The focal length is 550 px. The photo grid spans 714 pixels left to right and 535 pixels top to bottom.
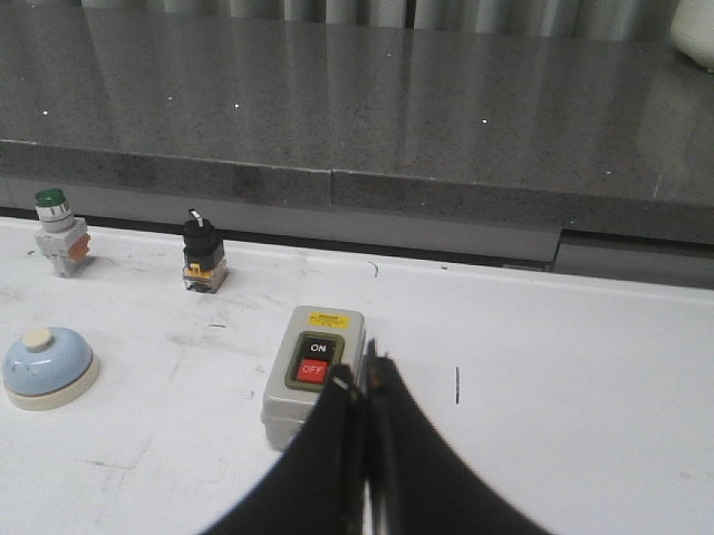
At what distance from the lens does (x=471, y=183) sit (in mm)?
504

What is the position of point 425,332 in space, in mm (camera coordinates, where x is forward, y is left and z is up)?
(475, -62, -68)

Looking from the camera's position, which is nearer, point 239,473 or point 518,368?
point 239,473

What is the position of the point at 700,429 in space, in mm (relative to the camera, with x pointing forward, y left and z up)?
(397, -248, -126)

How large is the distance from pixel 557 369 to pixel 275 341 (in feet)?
0.757

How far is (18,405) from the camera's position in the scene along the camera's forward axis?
0.395 metres

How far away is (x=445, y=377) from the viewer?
434 millimetres

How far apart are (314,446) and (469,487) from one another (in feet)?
0.073

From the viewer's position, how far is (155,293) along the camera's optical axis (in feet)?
1.668

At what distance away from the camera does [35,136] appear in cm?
56.5

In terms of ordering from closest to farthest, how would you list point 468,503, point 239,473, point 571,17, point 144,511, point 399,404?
point 468,503 → point 399,404 → point 144,511 → point 239,473 → point 571,17

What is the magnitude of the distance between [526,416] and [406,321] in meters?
0.129

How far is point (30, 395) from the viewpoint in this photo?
0.390 m

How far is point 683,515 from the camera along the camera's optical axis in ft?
1.123

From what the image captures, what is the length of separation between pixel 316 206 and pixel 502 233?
7.39 inches

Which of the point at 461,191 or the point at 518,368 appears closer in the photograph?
the point at 518,368

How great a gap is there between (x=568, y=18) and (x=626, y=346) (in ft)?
2.461

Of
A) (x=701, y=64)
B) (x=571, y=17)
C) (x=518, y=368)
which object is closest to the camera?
(x=518, y=368)

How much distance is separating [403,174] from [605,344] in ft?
0.754

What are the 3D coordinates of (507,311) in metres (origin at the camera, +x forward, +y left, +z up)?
(0.501, -0.140, -0.052)

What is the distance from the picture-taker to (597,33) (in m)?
1.012

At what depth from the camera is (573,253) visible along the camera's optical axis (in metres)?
0.542

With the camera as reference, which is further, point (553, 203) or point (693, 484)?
point (553, 203)
